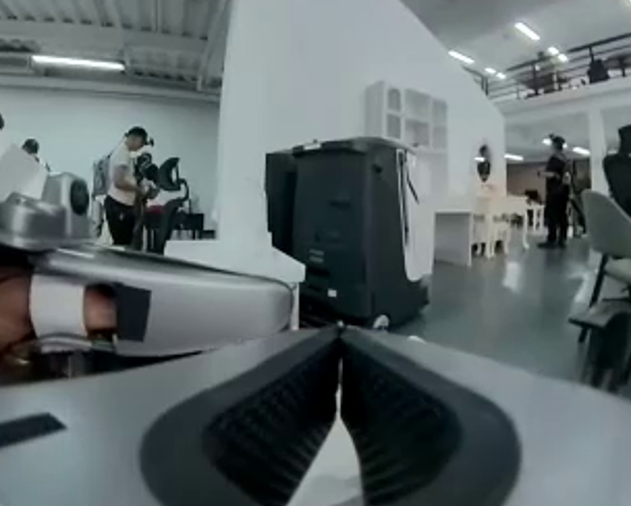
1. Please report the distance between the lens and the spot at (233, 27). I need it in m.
It's about 1.452m away.
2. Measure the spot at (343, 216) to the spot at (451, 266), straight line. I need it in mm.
They're about 1948mm apart.
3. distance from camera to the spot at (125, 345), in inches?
The camera is 4.6in from the spot at (125, 345).
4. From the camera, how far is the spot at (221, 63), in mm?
It's about 3160mm away.
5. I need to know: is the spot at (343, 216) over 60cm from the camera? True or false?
true
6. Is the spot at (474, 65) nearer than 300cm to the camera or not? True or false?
false
